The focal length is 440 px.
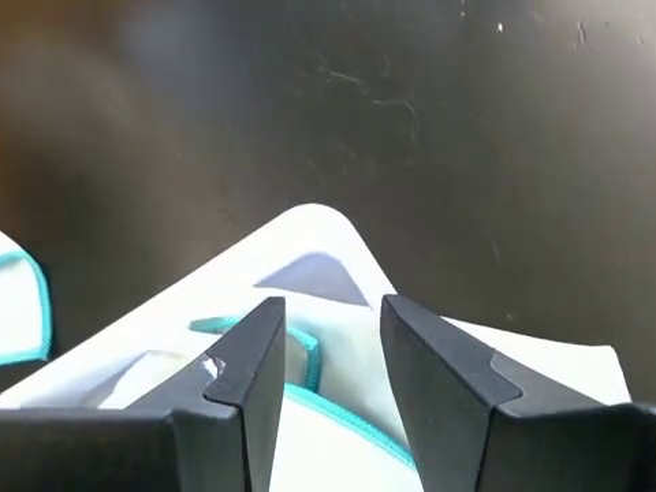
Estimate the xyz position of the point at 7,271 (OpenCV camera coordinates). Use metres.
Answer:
(-0.190, 0.015, 0.253)

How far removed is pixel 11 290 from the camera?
0.252 metres

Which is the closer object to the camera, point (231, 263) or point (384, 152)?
point (231, 263)

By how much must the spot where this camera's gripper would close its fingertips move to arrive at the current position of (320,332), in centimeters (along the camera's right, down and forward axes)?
(-0.8, 2.0, 9.1)

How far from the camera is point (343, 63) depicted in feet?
0.893

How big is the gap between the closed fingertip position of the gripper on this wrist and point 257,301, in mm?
130

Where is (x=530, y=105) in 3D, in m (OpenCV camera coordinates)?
(0.117, -0.081, 0.262)

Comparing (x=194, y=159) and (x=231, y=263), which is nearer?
(x=231, y=263)

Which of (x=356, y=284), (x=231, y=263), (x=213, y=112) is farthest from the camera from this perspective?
(x=213, y=112)

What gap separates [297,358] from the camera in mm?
211

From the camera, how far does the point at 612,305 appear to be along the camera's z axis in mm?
240

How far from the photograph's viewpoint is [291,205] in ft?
0.846

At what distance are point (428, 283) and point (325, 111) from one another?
11.7 cm

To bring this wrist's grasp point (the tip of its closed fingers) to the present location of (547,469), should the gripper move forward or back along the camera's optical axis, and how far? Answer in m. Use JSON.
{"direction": "back", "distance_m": 0.058}

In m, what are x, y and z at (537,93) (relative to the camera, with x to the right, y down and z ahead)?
(0.121, -0.088, 0.263)

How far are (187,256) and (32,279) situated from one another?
94 millimetres

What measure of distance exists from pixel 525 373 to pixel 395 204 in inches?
7.48

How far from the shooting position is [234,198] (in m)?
0.260

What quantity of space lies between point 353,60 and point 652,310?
21.5 centimetres

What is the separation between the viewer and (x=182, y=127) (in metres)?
0.269

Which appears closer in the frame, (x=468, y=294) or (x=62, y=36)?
(x=468, y=294)

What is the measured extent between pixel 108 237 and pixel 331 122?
149 millimetres

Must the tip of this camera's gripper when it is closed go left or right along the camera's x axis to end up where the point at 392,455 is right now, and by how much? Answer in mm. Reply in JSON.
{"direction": "right", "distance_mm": 22}

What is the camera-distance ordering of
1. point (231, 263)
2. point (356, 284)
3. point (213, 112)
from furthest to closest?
1. point (213, 112)
2. point (356, 284)
3. point (231, 263)

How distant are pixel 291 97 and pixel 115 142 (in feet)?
0.370

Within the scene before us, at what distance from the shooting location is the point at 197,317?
208 mm

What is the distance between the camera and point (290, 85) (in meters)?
0.271
